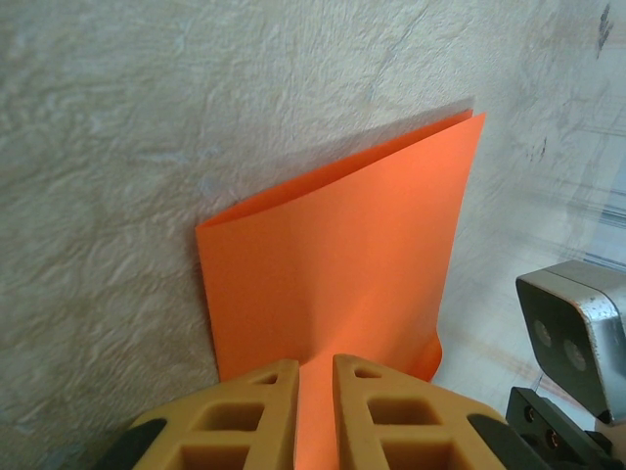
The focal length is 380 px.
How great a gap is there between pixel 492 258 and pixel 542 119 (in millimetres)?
68

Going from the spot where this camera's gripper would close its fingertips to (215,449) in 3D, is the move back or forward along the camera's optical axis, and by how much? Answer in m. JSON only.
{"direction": "back", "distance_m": 0.035}

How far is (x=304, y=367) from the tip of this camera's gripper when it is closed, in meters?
0.003

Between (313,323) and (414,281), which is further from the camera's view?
(414,281)

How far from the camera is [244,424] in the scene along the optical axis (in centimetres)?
7.3

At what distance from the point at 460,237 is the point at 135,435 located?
0.415 feet

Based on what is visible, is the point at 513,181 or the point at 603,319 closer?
the point at 603,319

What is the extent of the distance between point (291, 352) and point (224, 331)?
0.92 inches

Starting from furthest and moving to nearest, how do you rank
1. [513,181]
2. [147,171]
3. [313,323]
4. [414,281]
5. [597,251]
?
[597,251]
[513,181]
[414,281]
[313,323]
[147,171]

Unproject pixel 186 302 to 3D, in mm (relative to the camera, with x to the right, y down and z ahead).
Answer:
(-21, 12, 65)

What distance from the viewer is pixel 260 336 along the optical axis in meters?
0.08

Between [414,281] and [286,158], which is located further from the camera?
[414,281]

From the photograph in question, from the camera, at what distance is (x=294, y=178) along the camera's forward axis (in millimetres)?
73

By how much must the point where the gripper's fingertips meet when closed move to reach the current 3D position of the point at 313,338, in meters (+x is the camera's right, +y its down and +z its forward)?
(0.000, -0.008, 0.000)

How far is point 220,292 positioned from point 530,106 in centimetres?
15.3

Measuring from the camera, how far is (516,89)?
0.14 meters

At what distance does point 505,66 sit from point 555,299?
0.257ft

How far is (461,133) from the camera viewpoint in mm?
114

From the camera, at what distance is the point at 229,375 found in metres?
0.08

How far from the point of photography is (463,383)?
23.3 centimetres

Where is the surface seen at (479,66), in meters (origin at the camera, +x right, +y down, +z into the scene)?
(0.051, -0.050, 0.113)

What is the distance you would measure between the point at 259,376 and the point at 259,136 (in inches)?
1.93

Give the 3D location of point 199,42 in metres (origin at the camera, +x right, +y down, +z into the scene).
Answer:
(-0.015, -0.026, 0.052)

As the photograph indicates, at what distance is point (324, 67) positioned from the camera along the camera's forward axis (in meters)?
0.07

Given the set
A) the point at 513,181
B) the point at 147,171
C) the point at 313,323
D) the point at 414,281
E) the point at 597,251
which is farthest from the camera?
the point at 597,251

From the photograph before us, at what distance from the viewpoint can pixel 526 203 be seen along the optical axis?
20.2 centimetres

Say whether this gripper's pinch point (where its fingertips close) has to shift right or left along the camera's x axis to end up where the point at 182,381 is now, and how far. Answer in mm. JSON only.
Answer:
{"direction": "left", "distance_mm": 24}
